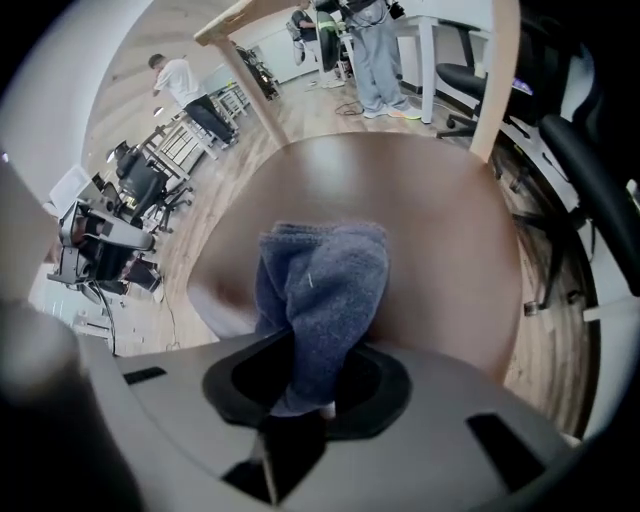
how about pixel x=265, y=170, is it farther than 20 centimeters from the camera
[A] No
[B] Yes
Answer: [B]
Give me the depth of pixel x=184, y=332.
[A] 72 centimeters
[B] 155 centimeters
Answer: [A]
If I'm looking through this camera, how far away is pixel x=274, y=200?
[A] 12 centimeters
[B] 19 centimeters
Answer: [B]
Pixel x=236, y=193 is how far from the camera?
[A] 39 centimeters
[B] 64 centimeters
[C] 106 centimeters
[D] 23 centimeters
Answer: [C]
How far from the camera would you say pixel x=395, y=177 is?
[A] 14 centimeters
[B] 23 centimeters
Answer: [A]
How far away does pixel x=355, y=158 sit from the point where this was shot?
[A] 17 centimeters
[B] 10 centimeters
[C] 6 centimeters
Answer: [A]
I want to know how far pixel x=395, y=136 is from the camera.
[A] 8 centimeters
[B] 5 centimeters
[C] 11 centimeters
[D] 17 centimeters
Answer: [D]
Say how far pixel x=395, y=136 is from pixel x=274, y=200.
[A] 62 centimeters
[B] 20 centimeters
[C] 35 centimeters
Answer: [B]
